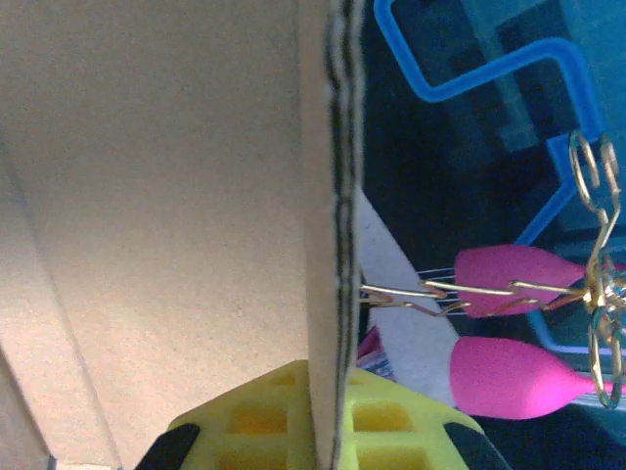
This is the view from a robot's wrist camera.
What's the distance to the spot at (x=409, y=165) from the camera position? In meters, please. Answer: Depth: 0.506 meters.
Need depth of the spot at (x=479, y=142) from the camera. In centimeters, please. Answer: I'd estimate 44.0 centimeters.
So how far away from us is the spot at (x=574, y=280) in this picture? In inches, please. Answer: Depth: 14.9 inches.
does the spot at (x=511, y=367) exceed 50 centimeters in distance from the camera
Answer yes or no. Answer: no
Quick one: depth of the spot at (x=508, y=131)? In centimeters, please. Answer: Its depth is about 41.7 centimeters.
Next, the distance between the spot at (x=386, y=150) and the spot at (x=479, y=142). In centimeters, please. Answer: Looks like 11.5 centimeters.
